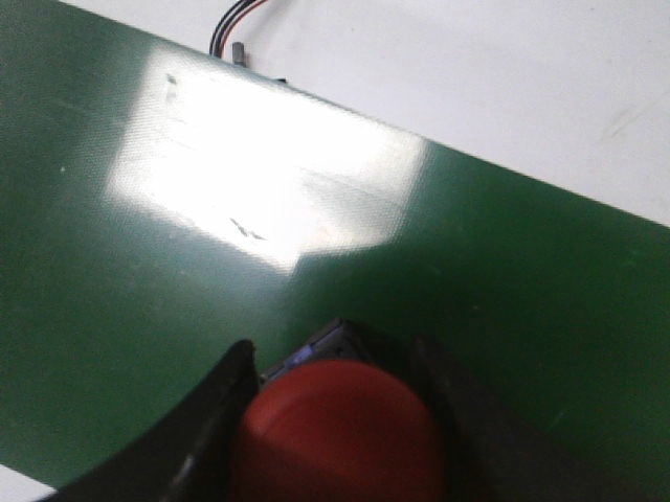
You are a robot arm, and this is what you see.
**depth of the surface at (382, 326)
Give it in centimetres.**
The depth is 16.3 centimetres.

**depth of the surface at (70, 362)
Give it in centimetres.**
The depth is 16.5 centimetres.

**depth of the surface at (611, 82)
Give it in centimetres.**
The depth is 23.7 centimetres.

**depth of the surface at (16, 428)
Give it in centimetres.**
The depth is 16.4 centimetres.

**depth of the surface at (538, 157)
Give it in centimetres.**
The depth is 23.6 centimetres.

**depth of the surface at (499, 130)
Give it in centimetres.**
The depth is 23.7 centimetres.

